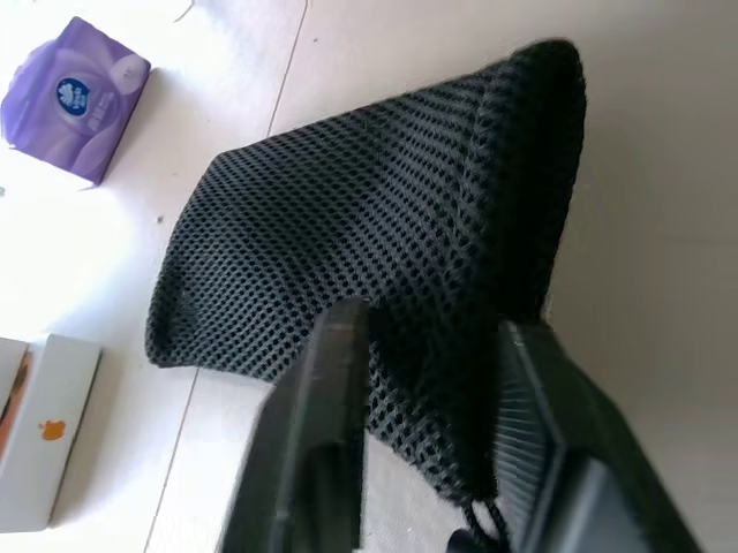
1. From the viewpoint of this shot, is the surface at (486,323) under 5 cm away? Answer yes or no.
No.
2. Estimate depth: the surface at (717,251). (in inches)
3.5 in.
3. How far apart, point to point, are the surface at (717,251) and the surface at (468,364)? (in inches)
2.1 in.
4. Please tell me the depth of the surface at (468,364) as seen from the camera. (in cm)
8.9 cm.
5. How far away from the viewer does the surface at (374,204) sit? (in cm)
13.8 cm.
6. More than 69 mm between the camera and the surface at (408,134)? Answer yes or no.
Yes.
